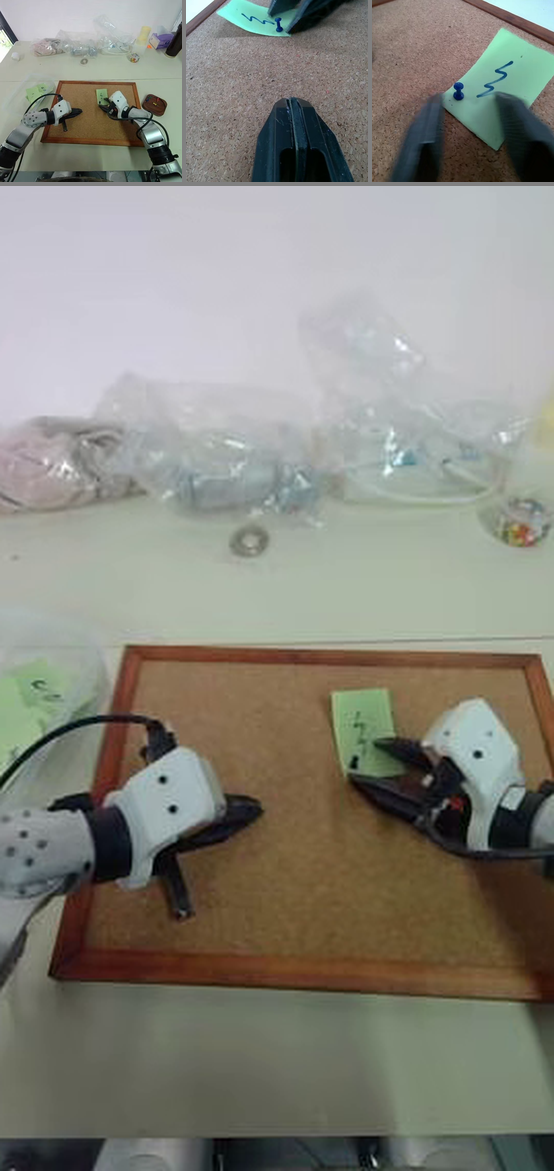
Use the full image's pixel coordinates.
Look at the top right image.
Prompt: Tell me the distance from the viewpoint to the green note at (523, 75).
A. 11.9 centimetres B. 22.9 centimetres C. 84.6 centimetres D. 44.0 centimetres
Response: A. 11.9 centimetres

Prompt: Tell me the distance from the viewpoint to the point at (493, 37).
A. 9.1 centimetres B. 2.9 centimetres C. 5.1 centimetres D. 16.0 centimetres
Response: D. 16.0 centimetres

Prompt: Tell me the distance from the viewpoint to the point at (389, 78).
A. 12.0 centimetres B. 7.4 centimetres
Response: A. 12.0 centimetres

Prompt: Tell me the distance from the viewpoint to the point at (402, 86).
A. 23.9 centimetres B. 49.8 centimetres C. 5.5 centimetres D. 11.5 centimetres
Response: D. 11.5 centimetres

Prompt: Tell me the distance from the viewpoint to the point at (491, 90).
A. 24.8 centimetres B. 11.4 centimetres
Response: B. 11.4 centimetres

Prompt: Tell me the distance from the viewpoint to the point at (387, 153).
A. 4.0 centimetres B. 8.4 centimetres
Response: B. 8.4 centimetres

